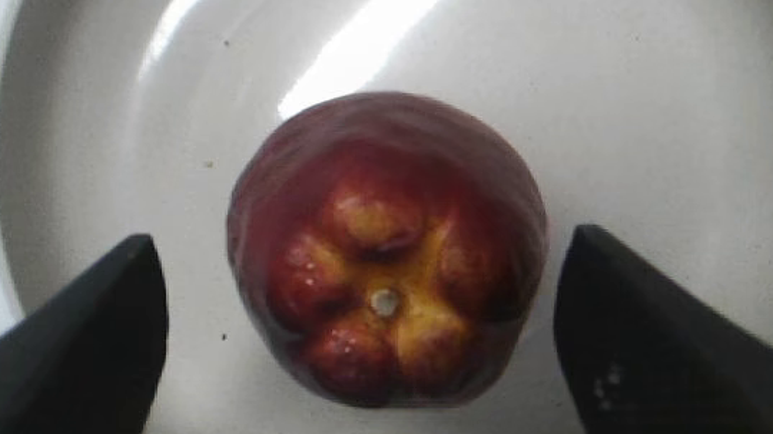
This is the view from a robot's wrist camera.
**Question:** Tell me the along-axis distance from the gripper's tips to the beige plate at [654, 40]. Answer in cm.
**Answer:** About 6.1 centimeters along the axis.

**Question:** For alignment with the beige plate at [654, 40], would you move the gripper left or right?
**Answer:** Should be right.

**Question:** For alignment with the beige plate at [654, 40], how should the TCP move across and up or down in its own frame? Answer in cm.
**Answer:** It's 7.0 centimeters to the right and 2.6 centimeters up.

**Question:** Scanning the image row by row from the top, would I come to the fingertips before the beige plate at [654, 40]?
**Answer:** No.

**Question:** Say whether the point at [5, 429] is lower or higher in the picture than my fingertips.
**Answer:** In the picture, the point at [5, 429] appears lower than the fingertips.

